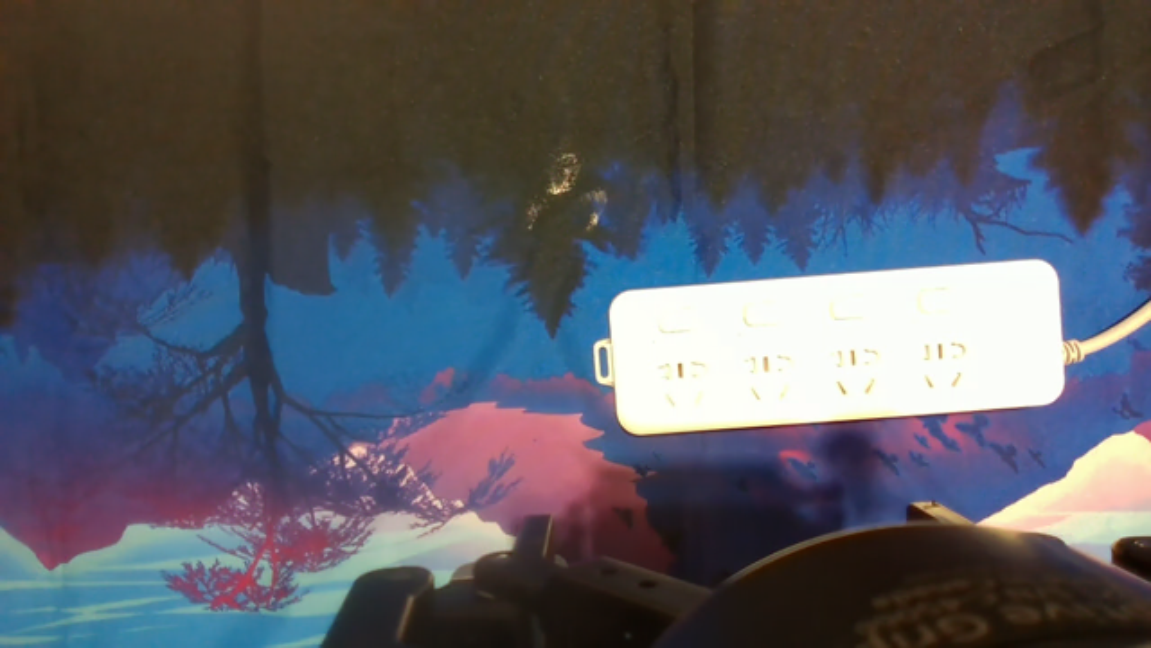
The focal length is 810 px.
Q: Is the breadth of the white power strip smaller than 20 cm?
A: yes
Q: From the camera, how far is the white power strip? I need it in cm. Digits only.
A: 39.9
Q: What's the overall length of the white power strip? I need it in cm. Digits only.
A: 22.9
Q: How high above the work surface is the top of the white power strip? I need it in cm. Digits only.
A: 2.7
